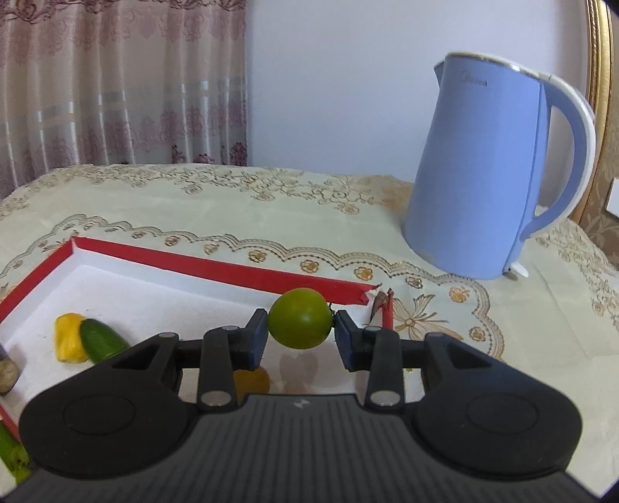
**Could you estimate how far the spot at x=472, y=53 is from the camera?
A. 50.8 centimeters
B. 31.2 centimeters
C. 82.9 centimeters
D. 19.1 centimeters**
D.

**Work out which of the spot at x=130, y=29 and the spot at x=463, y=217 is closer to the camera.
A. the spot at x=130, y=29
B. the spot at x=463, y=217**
B.

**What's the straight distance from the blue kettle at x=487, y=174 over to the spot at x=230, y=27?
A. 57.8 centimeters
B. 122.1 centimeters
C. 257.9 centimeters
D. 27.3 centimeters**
B.

